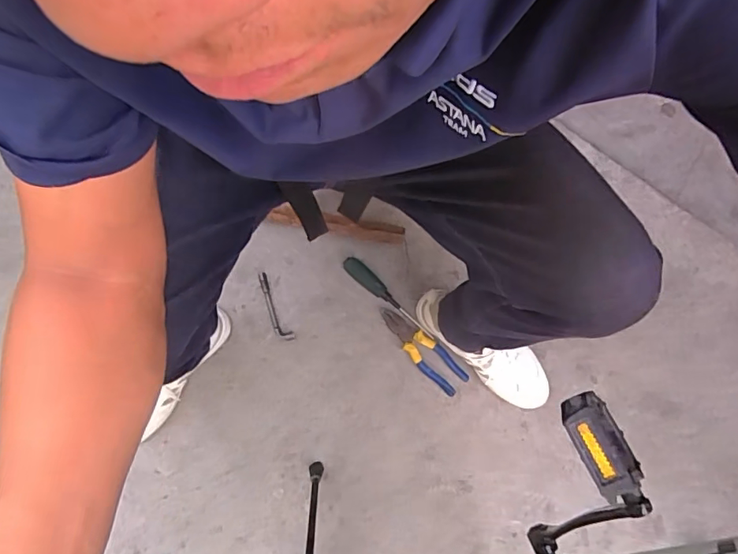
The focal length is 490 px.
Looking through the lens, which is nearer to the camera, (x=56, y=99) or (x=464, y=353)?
(x=56, y=99)

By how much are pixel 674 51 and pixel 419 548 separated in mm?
835

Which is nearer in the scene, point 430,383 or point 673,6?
point 673,6

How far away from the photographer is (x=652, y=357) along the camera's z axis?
91.9 cm

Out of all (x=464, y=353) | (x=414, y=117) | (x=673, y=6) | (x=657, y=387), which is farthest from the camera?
(x=657, y=387)

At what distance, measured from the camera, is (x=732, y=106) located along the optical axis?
186mm

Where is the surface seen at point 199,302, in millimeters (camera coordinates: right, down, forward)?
(-155, 23, 450)

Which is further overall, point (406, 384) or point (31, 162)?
point (406, 384)

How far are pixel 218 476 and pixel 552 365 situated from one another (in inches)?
24.55

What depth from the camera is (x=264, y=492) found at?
0.847 m

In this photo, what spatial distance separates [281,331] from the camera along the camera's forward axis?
90.5 cm

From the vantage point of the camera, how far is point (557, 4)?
0.642 ft

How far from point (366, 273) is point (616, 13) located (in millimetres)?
749

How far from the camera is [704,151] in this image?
1.006 meters

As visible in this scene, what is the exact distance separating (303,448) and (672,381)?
0.681m

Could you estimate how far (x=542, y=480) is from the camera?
862 mm

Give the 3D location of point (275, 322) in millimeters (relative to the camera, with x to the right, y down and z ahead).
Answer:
(-172, 84, 906)

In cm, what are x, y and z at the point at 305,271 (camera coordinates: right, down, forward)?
(-11.9, -1.0, 92.4)

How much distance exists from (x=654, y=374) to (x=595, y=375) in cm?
11.4

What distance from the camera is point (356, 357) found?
905 millimetres

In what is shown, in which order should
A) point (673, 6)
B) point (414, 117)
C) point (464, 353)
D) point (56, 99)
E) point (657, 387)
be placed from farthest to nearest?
1. point (657, 387)
2. point (464, 353)
3. point (414, 117)
4. point (56, 99)
5. point (673, 6)

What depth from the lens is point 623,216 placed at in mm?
433

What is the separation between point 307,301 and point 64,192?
64.9cm
